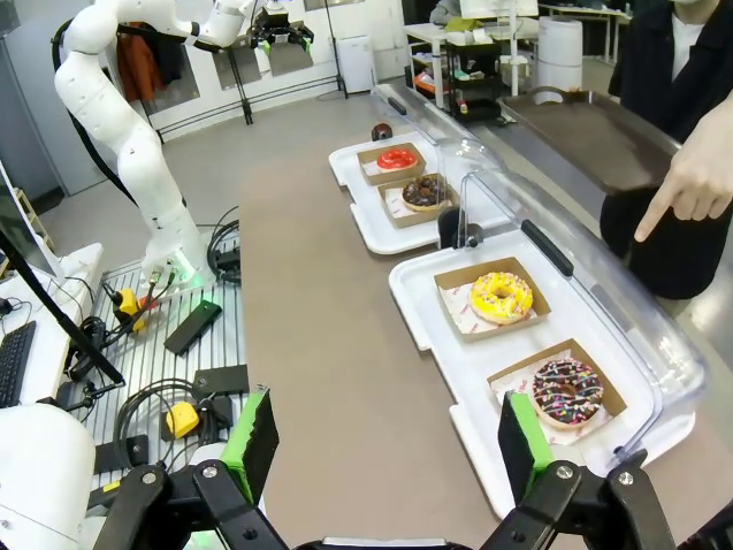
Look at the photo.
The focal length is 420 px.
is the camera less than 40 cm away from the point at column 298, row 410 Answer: no
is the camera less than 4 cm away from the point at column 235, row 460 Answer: no
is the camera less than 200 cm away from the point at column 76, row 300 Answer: yes
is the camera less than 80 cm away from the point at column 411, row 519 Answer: yes
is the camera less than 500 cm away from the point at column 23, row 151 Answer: yes
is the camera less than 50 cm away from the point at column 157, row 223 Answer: no
